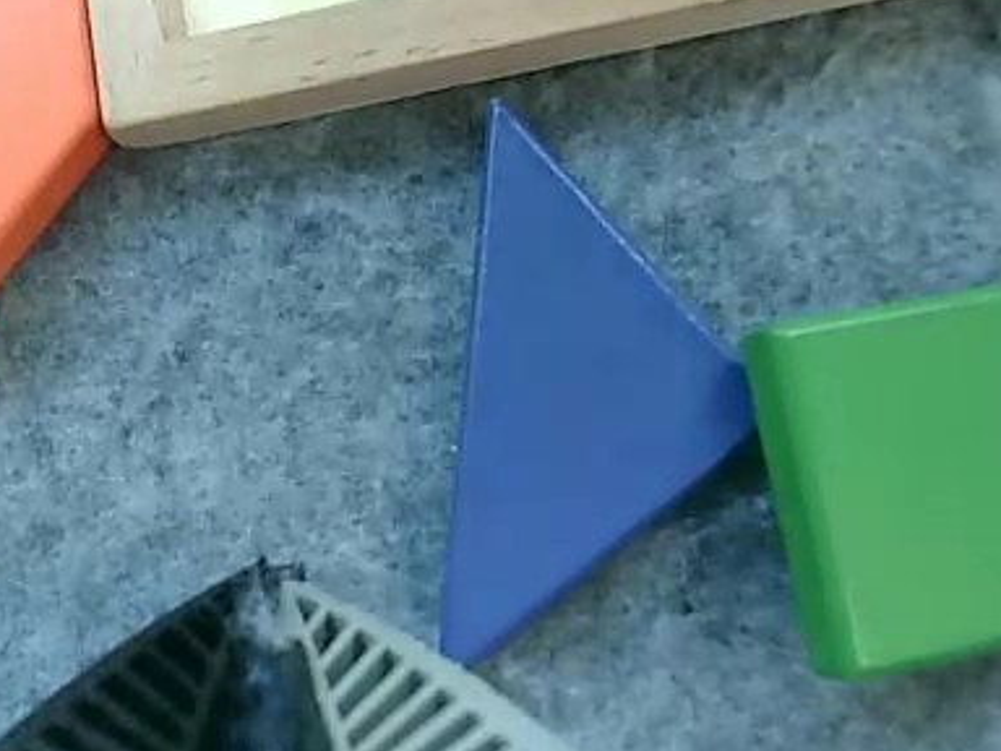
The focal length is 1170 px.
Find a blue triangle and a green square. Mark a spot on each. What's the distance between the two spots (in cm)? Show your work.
Blue triangle: at (564, 413), depth ≈ 12.6 cm
Green square: at (955, 473), depth ≈ 11.2 cm
Offset across the image ≈ 3.5 cm
Depth offset = 12.6 − 11.2 = 1.4 cm
Distance = √(offset across the image² + depth offset²) = √(3.5² + 1.4²) = 3.8 cm
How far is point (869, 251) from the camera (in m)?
0.131
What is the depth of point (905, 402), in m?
0.113
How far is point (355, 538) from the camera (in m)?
0.138
